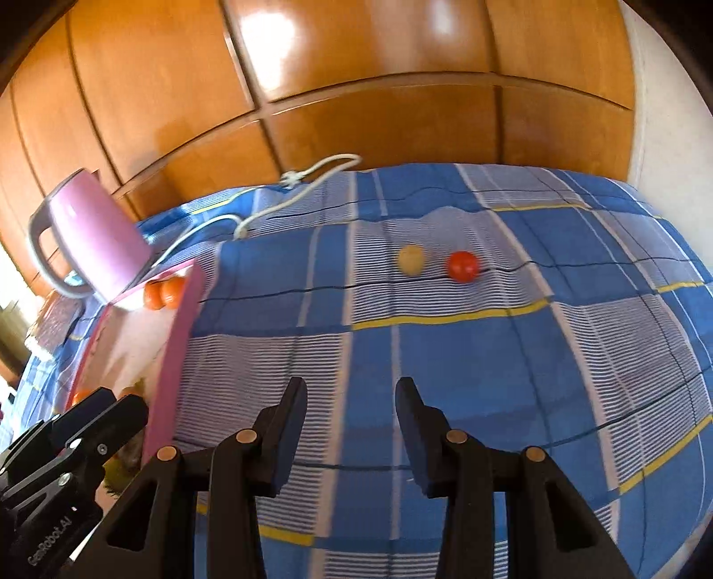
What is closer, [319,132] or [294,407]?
[294,407]

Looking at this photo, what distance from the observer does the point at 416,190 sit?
33.3 cm

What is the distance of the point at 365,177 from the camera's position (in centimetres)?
39.2

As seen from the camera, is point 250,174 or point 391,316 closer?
point 391,316

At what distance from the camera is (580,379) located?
130 millimetres

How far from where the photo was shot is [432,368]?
6.89 inches

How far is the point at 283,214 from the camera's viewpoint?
36.1 centimetres

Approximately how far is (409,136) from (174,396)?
0.470 metres

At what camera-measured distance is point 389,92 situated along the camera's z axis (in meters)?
0.319

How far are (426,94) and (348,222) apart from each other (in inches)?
10.30

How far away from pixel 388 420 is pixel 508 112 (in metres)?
0.491

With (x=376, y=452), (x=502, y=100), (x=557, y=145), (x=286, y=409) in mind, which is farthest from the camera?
(x=557, y=145)

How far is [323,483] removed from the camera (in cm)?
13.6

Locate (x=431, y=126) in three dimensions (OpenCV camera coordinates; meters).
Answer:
(0.131, -0.298, 0.355)

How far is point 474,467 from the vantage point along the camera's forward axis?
0.060m

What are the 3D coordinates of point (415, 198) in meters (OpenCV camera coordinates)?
(0.083, -0.143, 0.322)

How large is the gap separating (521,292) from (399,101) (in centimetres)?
34.4

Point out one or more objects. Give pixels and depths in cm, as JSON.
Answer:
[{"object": "small yellow fruit", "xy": [411, 259], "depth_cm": 23.2}, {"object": "red tomato", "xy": [463, 266], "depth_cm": 21.2}]
